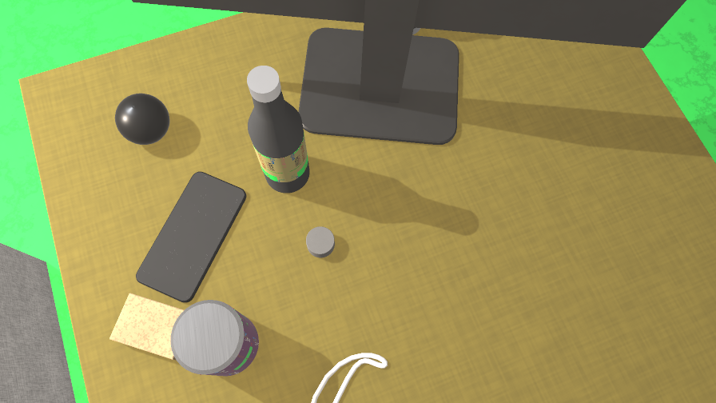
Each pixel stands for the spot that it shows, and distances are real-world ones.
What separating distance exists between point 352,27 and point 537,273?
1.439ft

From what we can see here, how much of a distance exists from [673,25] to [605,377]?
145.1cm

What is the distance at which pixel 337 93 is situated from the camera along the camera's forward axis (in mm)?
748

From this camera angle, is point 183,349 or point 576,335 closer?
point 183,349

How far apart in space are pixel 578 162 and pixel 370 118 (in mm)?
291

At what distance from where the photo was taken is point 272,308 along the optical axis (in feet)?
2.16

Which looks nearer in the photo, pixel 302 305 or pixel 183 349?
pixel 183 349

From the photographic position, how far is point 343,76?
75.6 centimetres

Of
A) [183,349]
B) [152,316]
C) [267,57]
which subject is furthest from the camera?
[267,57]

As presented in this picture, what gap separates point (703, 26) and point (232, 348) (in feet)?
5.88

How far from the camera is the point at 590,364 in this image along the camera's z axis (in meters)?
0.65

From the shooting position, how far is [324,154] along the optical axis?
28.65 inches

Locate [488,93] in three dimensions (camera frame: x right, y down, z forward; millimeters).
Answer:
(187, -154, 765)

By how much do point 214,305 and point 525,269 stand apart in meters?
0.39

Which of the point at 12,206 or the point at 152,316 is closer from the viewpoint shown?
the point at 152,316

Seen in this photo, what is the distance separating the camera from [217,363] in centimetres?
53.2

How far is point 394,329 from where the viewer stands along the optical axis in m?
0.66

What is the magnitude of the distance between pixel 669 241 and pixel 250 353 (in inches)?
21.70

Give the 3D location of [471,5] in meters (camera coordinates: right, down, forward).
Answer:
(0.124, -0.214, 0.585)

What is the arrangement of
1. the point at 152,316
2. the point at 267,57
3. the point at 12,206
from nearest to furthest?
the point at 152,316
the point at 267,57
the point at 12,206

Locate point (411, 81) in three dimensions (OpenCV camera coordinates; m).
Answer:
(0.076, -0.170, 0.757)

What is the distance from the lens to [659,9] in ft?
1.85

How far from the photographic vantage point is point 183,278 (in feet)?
2.17
